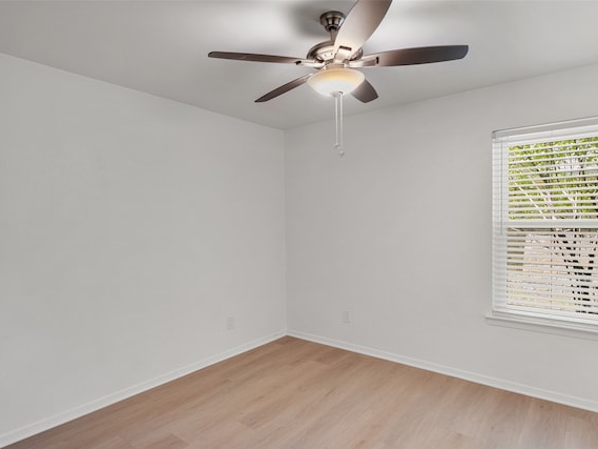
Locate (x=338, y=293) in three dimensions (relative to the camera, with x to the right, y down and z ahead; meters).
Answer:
(0.42, 0.72, 3.75)

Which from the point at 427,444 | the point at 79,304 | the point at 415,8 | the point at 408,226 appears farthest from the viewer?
the point at 408,226

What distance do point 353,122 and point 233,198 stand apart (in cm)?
140

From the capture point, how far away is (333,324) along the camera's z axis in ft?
12.4

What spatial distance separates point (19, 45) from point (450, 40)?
97.6 inches

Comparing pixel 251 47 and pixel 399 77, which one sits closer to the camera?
pixel 251 47

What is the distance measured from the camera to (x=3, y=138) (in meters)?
2.21

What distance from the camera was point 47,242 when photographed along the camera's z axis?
7.83ft

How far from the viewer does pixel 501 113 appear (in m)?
2.76

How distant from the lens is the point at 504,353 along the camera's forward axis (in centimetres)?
278

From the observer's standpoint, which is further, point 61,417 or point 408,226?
point 408,226

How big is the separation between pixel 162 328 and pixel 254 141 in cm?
203

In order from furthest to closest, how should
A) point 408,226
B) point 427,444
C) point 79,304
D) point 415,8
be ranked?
point 408,226, point 79,304, point 427,444, point 415,8

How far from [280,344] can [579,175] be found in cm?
303

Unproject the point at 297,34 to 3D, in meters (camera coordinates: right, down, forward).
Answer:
(-0.01, -1.04, 1.98)

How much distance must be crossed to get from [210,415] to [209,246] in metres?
1.44

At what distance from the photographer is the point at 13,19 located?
6.05 ft

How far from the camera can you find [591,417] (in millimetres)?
2356

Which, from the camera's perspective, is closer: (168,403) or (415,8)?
(415,8)

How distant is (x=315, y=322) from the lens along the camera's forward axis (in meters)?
3.94

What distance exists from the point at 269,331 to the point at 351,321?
943 millimetres

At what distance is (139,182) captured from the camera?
2.87 meters

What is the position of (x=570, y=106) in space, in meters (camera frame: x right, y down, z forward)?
(1.89, -0.82, 2.50)
